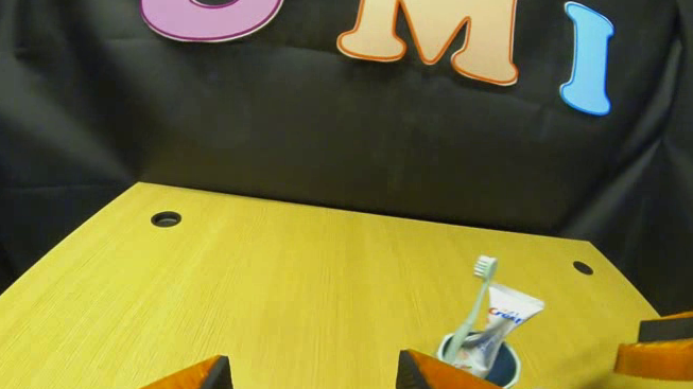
Measured from the camera, the closer of the surface at (513,214) and the surface at (179,12) is the surface at (179,12).
Along the camera's viewing axis, the surface at (416,211) is 66 cm out.
The surface at (32,184) lies at roughly 47 cm from the camera.
The camera sees the surface at (374,1) at a depth of 47 cm.
The camera depth at the surface at (249,122) is 56 cm.
As far as I can tell, the surface at (224,232) is 50 cm from the camera.
